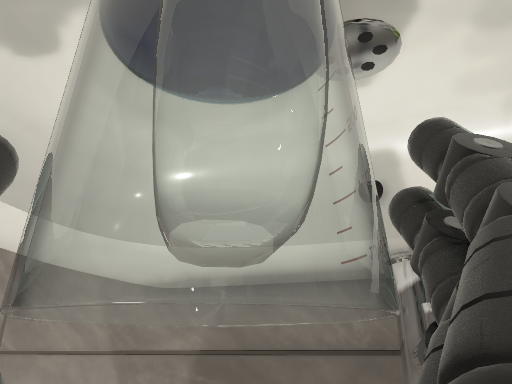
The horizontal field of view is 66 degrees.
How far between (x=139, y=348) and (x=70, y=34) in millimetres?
421

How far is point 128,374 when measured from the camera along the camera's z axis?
50.0cm

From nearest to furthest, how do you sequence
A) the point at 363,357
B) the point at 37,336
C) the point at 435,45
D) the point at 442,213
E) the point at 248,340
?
the point at 442,213, the point at 435,45, the point at 363,357, the point at 248,340, the point at 37,336

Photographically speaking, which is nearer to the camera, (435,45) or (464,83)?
(435,45)

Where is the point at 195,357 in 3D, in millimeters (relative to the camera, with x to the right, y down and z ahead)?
(-74, 202, 481)

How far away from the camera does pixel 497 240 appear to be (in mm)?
79

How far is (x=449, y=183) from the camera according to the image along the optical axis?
0.398 feet

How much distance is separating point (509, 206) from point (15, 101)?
240 millimetres

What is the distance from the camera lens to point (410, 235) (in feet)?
0.495

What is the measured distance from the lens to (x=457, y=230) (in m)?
0.136

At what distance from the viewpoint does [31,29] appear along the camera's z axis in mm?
195

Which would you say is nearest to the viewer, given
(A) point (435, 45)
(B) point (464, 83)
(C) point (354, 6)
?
(C) point (354, 6)

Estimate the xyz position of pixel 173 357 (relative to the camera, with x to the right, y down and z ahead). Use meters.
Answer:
(-0.103, 0.206, 0.490)

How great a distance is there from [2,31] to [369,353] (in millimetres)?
423

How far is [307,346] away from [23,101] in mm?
370

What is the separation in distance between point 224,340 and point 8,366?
0.332 m

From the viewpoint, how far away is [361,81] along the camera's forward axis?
245mm

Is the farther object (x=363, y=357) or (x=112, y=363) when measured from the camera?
(x=112, y=363)

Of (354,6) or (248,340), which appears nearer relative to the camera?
(354,6)

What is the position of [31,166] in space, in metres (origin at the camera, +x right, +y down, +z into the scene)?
(-0.142, -0.016, 0.249)

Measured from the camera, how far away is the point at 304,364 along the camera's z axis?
441 millimetres

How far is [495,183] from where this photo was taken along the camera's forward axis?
0.102 metres

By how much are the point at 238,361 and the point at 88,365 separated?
0.695 ft
